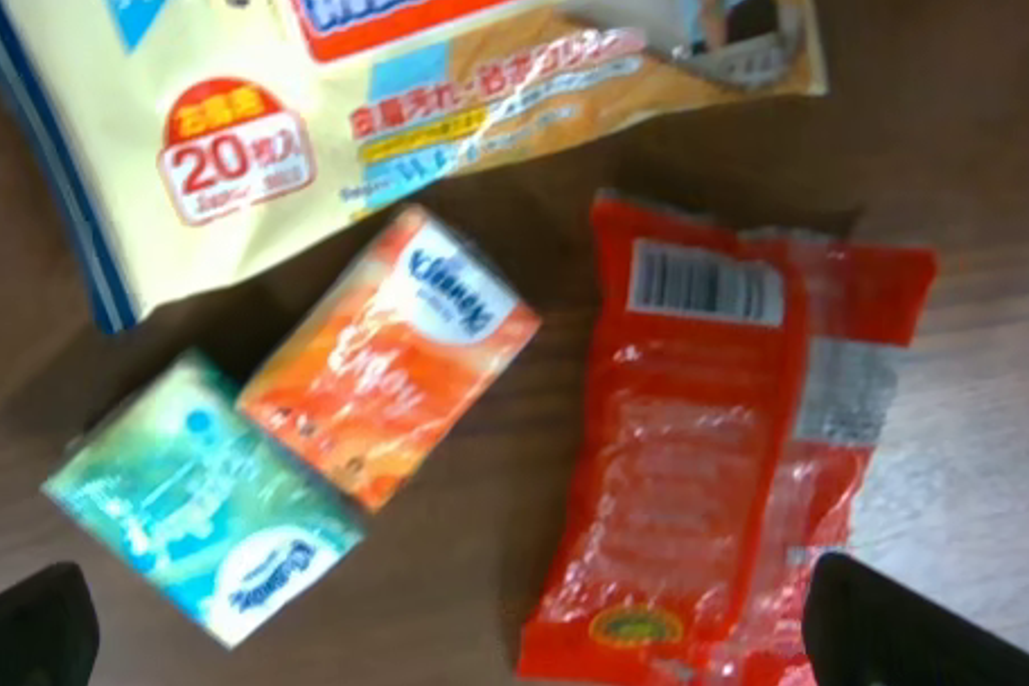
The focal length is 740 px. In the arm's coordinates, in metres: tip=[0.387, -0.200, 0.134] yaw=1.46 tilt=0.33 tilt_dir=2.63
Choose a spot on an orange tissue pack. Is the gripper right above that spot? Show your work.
Orange tissue pack: at (389, 357)
Where the gripper would land: (399, 395)
Error right in the image: about -0.003 m
Error up in the image: about 0.011 m
Image right, in the arm's axes = (cos(yaw), sin(yaw)) = (cos(1.46), sin(1.46)) = (0.111, 0.994)
Image up, in the arm's axes = (-sin(yaw), cos(yaw)) = (-0.994, 0.111)
Move = error right * image right + error up * image up = -0.003 * (0.111, 0.994) + 0.011 * (-0.994, 0.111) = (-0.011, -0.002) m
New position = tip + move = (0.387, -0.200) + (-0.011, -0.002) = (0.376, -0.202) m
Distance to move = sqrt((-0.011)^2 + (-0.002)^2) = 0.011 m
Lined up (within 0.02 m)? 0.011 < 0.02, so yes
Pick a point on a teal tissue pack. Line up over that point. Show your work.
Teal tissue pack: at (208, 524)
Where the gripper would land: (399, 395)
Error right in the image: about -0.054 m
Error up in the image: about -0.036 m
Image right, in the arm's axes = (cos(yaw), sin(yaw)) = (cos(1.46), sin(1.46)) = (0.111, 0.994)
Image up, in the arm's axes = (-sin(yaw), cos(yaw)) = (-0.994, 0.111)
Move = error right * image right + error up * image up = -0.054 * (0.111, 0.994) + (-0.036) * (-0.994, 0.111) = (0.030, -0.058) m
New position = tip + move = (0.387, -0.200) + (0.030, -0.058) = (0.417, -0.258) m
Distance to move = sqrt(0.030^2 + (-0.058)^2) = 0.065 m
Lined up before moving (within 0.02 m)? 0.065 >= 0.02, so no
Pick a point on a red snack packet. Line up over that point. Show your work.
Red snack packet: at (725, 463)
Where the gripper would land: (399, 395)
Error right in the image: about 0.096 m
Error up in the image: about -0.023 m
Image right, in the arm's axes = (cos(yaw), sin(yaw)) = (cos(1.46), sin(1.46)) = (0.111, 0.994)
Image up, in the arm's axes = (-sin(yaw), cos(yaw)) = (-0.994, 0.111)
Move = error right * image right + error up * image up = 0.096 * (0.111, 0.994) + (-0.023) * (-0.994, 0.111) = (0.034, 0.093) m
New position = tip + move = (0.387, -0.200) + (0.034, 0.093) = (0.421, -0.107) m
Distance to move = sqrt(0.034^2 + 0.093^2) = 0.099 m
Lined up before moving (within 0.02 m)? 0.099 >= 0.02, so no
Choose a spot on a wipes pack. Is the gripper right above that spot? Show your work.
Wipes pack: at (411, 91)
Where the gripper would land: (399, 395)
Error right in the image: about 0.003 m
Error up in the image: about 0.082 m
Image right, in the arm's axes = (cos(yaw), sin(yaw)) = (cos(1.46), sin(1.46)) = (0.111, 0.994)
Image up, in the arm's axes = (-sin(yaw), cos(yaw)) = (-0.994, 0.111)
Move = error right * image right + error up * image up = 0.003 * (0.111, 0.994) + 0.082 * (-0.994, 0.111) = (-0.081, 0.012) m
New position = tip + move = (0.387, -0.200) + (-0.081, 0.012) = (0.306, -0.188) m
Distance to move = sqrt((-0.081)^2 + 0.012^2) = 0.082 m
Lined up (within 0.02 m)? 0.082 >= 0.02, so no
